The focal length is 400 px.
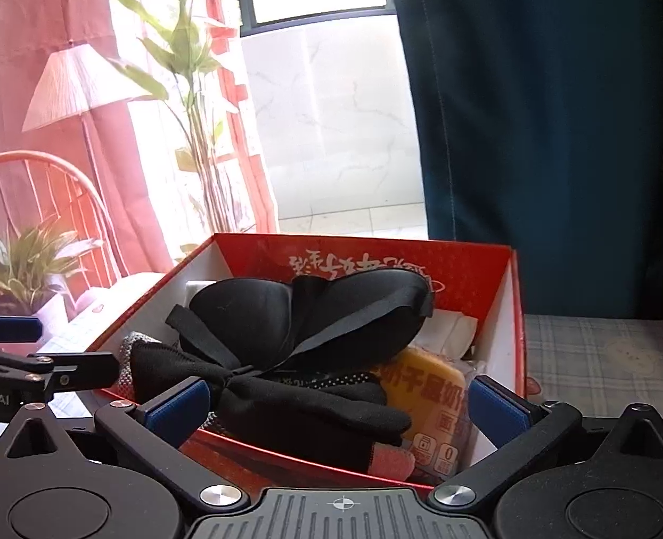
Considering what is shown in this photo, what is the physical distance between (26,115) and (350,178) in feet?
5.635

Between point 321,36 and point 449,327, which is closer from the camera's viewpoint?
point 449,327

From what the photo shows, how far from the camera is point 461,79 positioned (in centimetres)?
35.5

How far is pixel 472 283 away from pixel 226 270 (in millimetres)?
256

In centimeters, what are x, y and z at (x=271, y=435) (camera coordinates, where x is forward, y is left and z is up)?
(20.6, 3.4, -9.2)

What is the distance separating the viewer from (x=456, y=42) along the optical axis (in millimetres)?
336

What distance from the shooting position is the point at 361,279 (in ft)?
0.953

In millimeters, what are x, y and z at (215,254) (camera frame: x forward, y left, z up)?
(418, 125, 17)

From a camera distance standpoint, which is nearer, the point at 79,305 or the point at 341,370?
the point at 341,370

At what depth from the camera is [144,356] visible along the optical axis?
25.2cm

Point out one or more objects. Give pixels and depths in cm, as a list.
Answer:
- red cardboard box [514,307]: 25.2 cm
- red chair [21,211]: 46.5 cm
- black padded eye mask [303,307]: 32.0 cm
- black glove [315,402]: 20.4 cm
- yellow bread packet [432,392]: 24.1 cm

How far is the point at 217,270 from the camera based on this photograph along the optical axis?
41.6 cm

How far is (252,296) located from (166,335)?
9.1 cm

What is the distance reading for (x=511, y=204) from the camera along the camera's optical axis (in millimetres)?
406

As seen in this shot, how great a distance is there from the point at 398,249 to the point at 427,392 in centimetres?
14.5

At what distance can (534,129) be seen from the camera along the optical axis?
1.138 feet

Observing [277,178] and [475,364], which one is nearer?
[475,364]

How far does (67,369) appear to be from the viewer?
0.162 m
